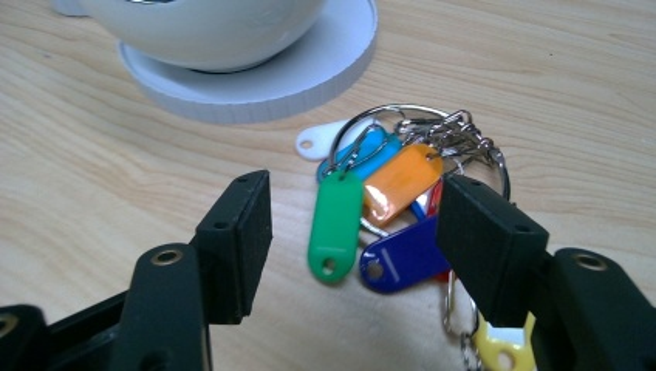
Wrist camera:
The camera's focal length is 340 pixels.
| depth reading for the spot at (316,130) | 7.2 inches |
| depth of the spot at (214,149) | 7.1 inches |
| the spot at (500,251) depth estimate | 2.8 inches |
